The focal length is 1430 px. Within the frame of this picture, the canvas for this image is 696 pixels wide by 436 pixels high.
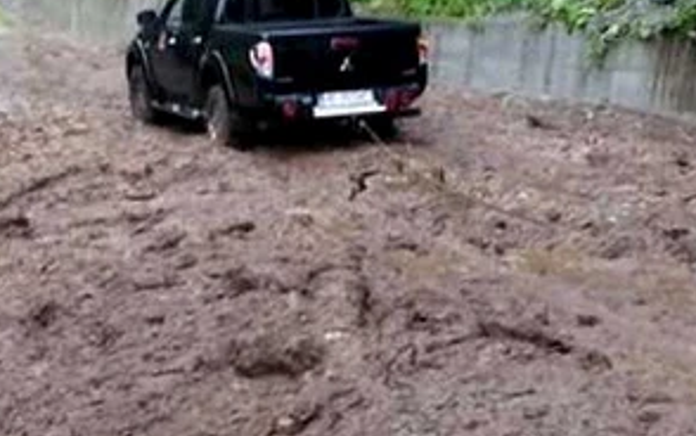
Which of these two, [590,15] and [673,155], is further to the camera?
[590,15]

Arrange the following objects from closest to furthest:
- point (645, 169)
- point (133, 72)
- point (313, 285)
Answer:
point (313, 285) < point (645, 169) < point (133, 72)

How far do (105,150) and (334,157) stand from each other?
8.06 feet

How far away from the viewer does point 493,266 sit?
960 centimetres

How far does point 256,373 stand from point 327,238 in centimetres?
234

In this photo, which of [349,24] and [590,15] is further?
[590,15]

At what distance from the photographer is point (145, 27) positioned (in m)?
15.7

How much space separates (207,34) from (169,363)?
21.5 ft

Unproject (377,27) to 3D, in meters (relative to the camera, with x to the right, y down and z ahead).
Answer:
(0.26, -1.74, 13.32)

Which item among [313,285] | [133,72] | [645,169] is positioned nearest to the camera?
[313,285]

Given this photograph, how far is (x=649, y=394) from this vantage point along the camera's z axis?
23.3 ft

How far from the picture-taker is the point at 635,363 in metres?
7.63

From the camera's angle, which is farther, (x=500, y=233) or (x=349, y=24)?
(x=349, y=24)

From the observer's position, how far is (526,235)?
34.1 ft

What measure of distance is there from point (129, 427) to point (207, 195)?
433 centimetres

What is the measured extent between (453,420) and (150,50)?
31.0 ft

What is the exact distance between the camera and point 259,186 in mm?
12099

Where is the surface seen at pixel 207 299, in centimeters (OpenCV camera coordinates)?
(-92, 53, 924)

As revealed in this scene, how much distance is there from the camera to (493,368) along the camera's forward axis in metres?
7.54

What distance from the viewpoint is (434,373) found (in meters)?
7.56

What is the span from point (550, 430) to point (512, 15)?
11.3 metres

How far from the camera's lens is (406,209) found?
11188mm

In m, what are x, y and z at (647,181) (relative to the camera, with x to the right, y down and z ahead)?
(2.41, -0.29, 11.83)
